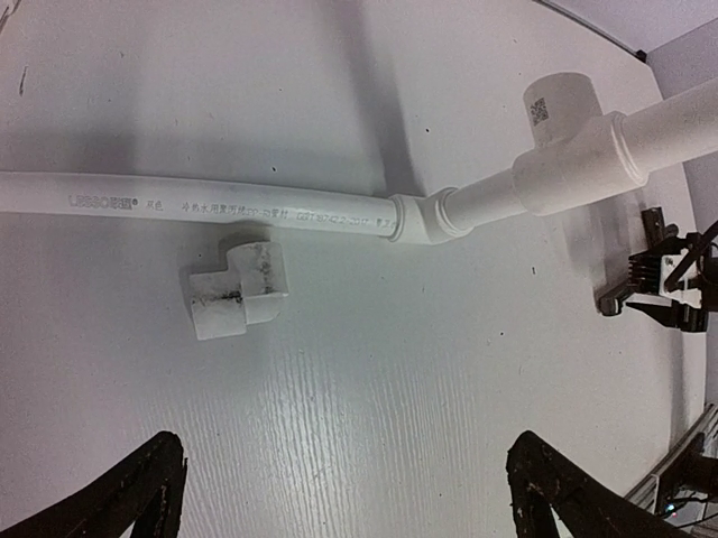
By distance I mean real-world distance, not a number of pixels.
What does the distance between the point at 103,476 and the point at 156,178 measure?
17.8 centimetres

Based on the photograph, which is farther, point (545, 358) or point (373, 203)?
point (545, 358)

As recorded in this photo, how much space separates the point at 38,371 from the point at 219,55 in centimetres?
25.3

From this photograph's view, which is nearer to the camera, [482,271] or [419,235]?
[419,235]

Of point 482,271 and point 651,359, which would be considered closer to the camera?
point 482,271

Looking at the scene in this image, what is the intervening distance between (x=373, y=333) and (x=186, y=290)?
0.417 feet

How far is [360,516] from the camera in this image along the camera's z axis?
0.241 meters

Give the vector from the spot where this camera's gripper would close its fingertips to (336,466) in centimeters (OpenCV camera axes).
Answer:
(-1.0, 9.0, 14.6)

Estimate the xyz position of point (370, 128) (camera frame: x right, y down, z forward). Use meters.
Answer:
(0.017, -0.103, 0.281)

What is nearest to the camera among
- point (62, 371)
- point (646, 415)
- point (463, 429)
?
point (62, 371)

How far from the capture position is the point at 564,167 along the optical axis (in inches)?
5.62

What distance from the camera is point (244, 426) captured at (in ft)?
0.731

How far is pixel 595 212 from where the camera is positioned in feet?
1.229

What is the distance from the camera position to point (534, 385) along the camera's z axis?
31.0 cm

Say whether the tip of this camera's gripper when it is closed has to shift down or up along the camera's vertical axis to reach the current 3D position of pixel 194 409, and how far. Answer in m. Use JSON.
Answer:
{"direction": "down", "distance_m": 0.040}

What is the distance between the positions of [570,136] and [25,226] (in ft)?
1.019

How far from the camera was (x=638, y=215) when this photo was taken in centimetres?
41.8

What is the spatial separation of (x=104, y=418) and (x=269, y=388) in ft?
0.364

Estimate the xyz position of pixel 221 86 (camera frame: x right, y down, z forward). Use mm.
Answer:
(-91, -126, 244)

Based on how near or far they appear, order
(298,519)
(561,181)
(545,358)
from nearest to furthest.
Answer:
(561,181)
(298,519)
(545,358)

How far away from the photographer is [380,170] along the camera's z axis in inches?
10.97

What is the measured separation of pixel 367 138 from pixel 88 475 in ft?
1.021

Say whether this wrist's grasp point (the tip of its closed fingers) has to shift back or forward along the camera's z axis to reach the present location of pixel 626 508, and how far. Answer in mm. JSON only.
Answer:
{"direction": "back", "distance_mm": 43}

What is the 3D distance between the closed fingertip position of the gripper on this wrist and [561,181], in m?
0.138

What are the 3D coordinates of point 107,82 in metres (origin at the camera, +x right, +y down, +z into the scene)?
(-0.172, -0.128, 0.214)

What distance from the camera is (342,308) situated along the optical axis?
0.256 m

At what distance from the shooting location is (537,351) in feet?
1.035
